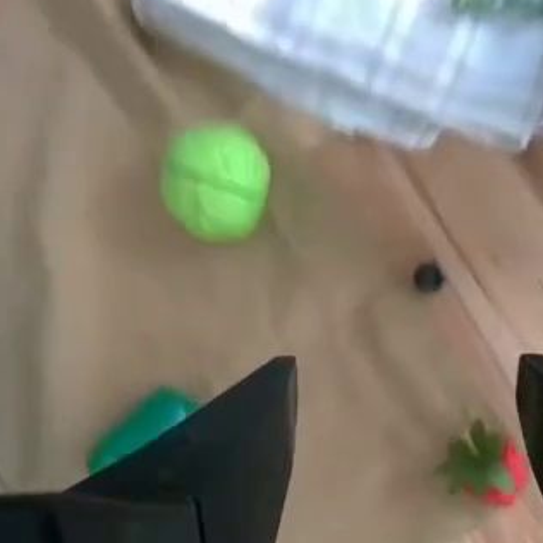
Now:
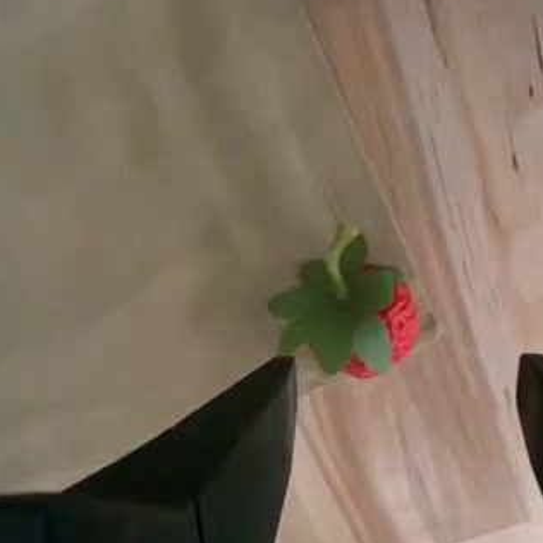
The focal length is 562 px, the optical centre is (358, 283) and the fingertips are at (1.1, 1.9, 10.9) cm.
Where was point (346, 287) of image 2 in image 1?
[476, 449]
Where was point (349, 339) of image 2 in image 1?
[485, 477]
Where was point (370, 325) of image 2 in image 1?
[496, 465]
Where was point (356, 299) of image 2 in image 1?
[484, 453]
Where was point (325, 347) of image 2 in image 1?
[476, 486]
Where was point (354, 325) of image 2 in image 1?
[486, 467]
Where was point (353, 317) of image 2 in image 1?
[484, 463]
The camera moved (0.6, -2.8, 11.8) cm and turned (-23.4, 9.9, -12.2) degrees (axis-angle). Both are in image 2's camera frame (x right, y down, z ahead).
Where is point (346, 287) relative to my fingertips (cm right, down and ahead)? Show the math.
Same point in image 1: (476, 449)
Lens distortion: small
With the camera's turn undone = (476, 449) rotated by (23.4, -9.9, 12.2) degrees = (362, 225)
Parallax in y = 225 - 287 = -62 px
Pixels from centre = 225 - 283 = -58 px
Depth = (focal length * move down - pixels from centre * move ahead) / parallax = (562 * (-2.8) - (-58) * 11.8) / (-62) = (-1573.6 - (-684.4)) / (-62) = -889.2 / (-62) = 14.3 cm
Right of the camera = (x - centre x) * depth / focal length = (346 - 358) * 14.3 / 562 = -0.3 cm
Down from the camera = (y - centre y) * depth / focal length = (287 - 283) * 14.3 / 562 = 0.1 cm
From the fingertips = (right, down, depth) - fingertips = (-0.3, 0.1, 14.3) - (1.1, 1.9, 10.9) = (-1.4, -1.8, 3.4) cm
Would the fingertips close on that exact spot? no
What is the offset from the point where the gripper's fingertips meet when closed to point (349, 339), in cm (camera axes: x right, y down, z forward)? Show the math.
Same point in image 1: (485, 477)
Lens distortion: small
With the camera's turn undone = (485, 477) rotated by (23.4, -9.9, 12.2) degrees = (364, 250)
Parallax in y = 250 - 339 = -89 px
Pixels from centre = 250 - 283 = -33 px
Depth = (focal length * move down - pixels from centre * move ahead) / parallax = (562 * (-2.8) - (-33) * 11.8) / (-89) = (-1573.6 - (-389.4)) / (-89) = -1184.2 / (-89) = 13.3 cm
Right of the camera = (x - centre x) * depth / focal length = (349 - 358) * 13.3 / 562 = -0.2 cm
Down from the camera = (y - centre y) * depth / focal length = (339 - 283) * 13.3 / 562 = 1.3 cm
From the fingertips = (right, down, depth) - fingertips = (-0.2, 1.3, 13.3) - (1.1, 1.9, 10.9) = (-1.3, -0.6, 2.4) cm
Would the fingertips close on that exact spot? no
